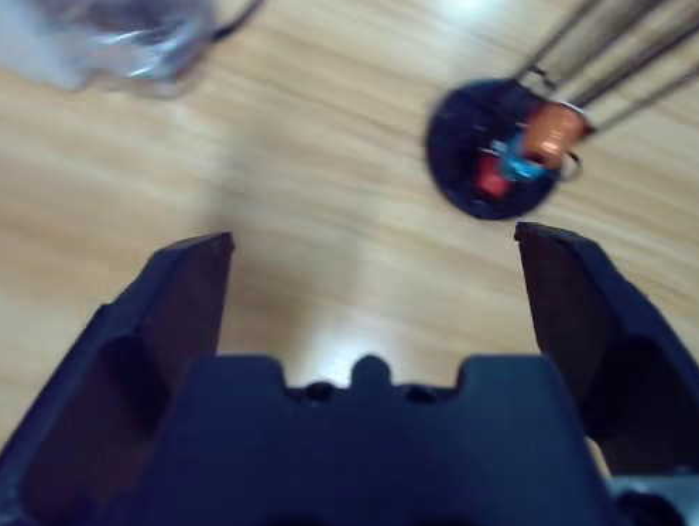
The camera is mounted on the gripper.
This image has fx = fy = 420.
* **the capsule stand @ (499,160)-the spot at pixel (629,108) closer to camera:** The capsule stand @ (499,160)
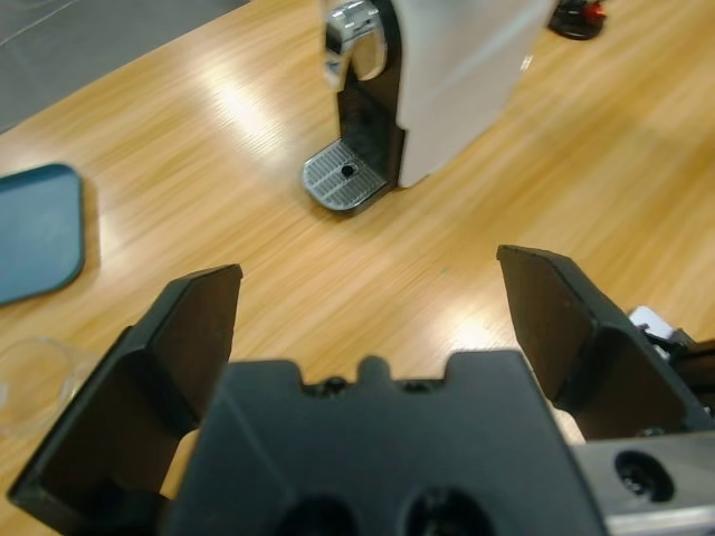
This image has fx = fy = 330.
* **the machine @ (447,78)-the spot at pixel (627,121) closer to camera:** The machine @ (447,78)
